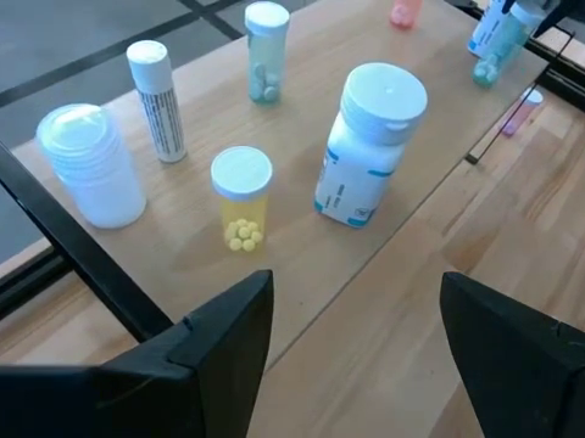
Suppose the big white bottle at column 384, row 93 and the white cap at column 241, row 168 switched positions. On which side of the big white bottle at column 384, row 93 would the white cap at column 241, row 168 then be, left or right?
Right.
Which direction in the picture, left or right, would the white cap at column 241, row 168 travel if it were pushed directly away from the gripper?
Left.
